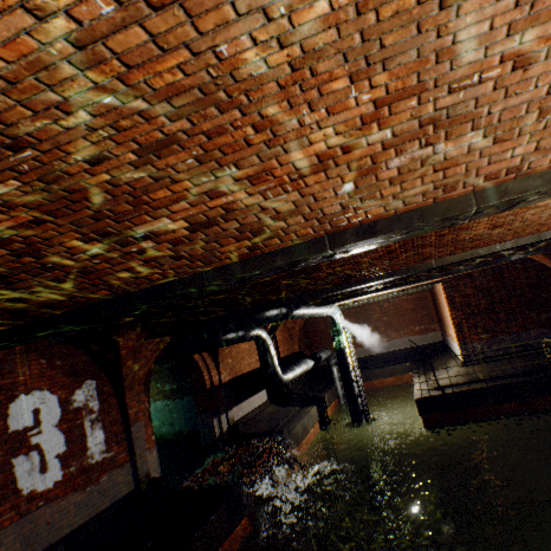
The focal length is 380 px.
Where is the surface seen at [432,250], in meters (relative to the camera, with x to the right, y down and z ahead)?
(3.06, -0.49, 7.15)

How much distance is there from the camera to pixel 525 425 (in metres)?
13.2

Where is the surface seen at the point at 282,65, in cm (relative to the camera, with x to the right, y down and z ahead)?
(4, -89, 163)

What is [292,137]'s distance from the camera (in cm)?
215

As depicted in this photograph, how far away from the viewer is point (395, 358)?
2576 cm

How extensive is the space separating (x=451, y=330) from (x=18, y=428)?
1674cm

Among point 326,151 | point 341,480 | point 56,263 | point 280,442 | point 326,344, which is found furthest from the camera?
point 326,344

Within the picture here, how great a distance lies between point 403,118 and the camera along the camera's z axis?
6.96 ft

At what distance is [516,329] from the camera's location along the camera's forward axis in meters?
15.5

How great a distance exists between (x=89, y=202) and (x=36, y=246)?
2.59 feet

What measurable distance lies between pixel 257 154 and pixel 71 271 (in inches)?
84.5

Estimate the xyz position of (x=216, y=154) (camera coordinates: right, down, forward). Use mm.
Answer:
(-322, -686, 2194)

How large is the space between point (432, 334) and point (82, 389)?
74.7 feet

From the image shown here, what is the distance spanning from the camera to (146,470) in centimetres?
1005

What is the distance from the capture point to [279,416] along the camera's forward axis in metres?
16.6

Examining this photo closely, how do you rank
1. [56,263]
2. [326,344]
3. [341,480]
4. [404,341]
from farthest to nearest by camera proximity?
[326,344], [404,341], [341,480], [56,263]

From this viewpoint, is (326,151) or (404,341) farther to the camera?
(404,341)

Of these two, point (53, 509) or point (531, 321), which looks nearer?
point (53, 509)

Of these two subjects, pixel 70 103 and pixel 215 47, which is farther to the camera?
pixel 70 103

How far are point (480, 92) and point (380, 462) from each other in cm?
1884

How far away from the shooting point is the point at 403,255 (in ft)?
23.7

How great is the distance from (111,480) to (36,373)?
3.21 m

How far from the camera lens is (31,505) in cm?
748
